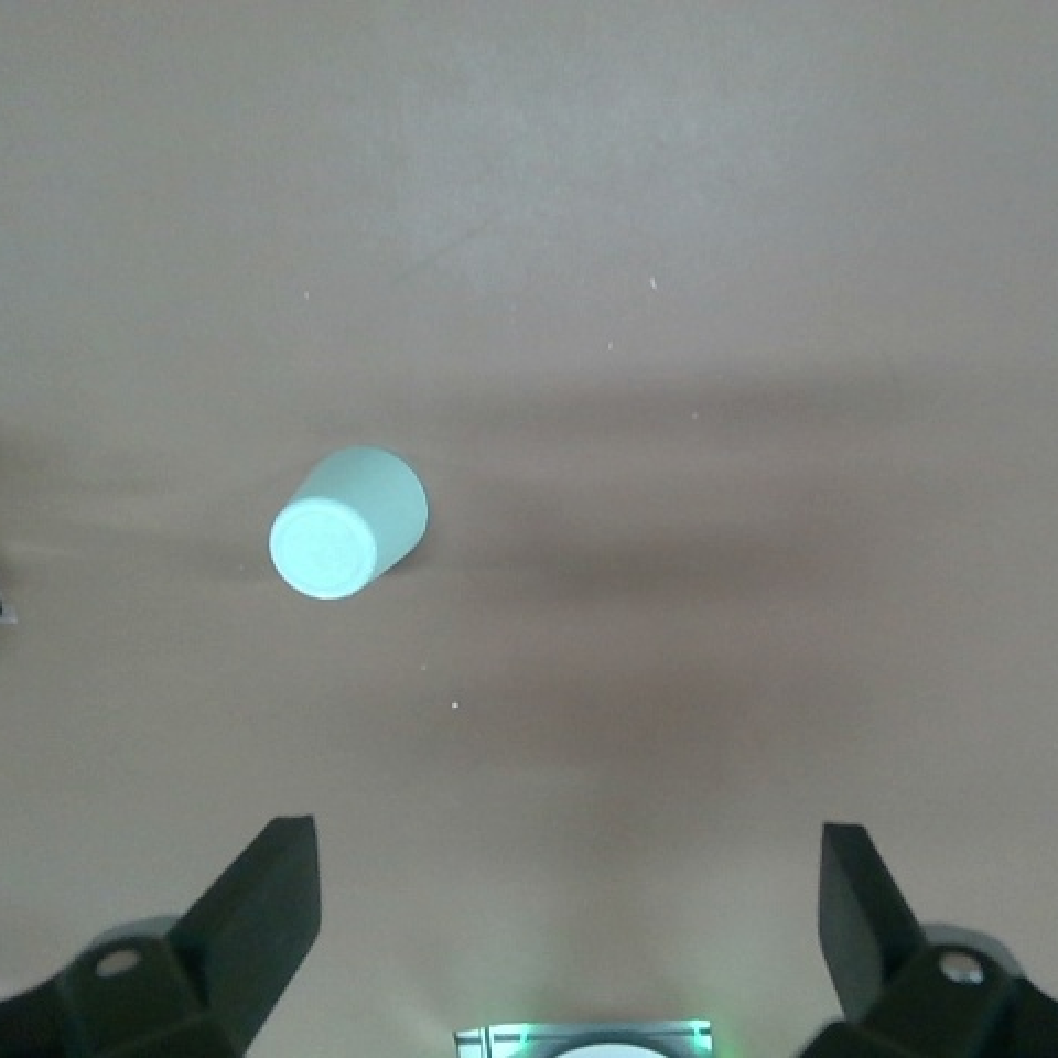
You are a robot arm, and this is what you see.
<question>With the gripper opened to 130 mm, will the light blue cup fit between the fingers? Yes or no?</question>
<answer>Yes.</answer>
